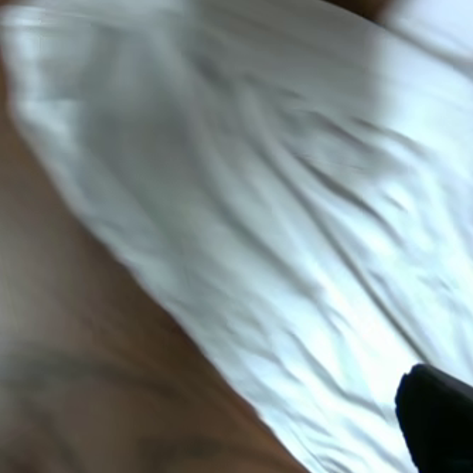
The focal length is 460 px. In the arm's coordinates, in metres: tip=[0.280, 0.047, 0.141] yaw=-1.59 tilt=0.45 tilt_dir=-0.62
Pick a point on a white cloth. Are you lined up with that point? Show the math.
White cloth: at (343, 177)
Where the gripper would land: (105, 265)
Offset right in the picture ~ 0.137 m
Offset up in the picture ~ 0.048 m
Picture right, in the arm's axes = (cos(yaw), sin(yaw)) = (cos(-1.59), sin(-1.59)) = (-0.019, -1.000)
Picture up, in the arm's axes = (-sin(yaw), cos(yaw)) = (1.000, -0.019)
Move = offset right * picture right + offset up * picture up = 0.137 * (-0.019, -1.000) + 0.048 * (1.000, -0.019) = (0.045, -0.138) m
New position = tip + move = (0.280, 0.047) + (0.045, -0.138) = (0.325, -0.091) m
Length of the move = sqrt(0.045**2 + (-0.138)**2) = 0.145 m
Lined up (within 0.02 m)? 0.145 >= 0.02, so no
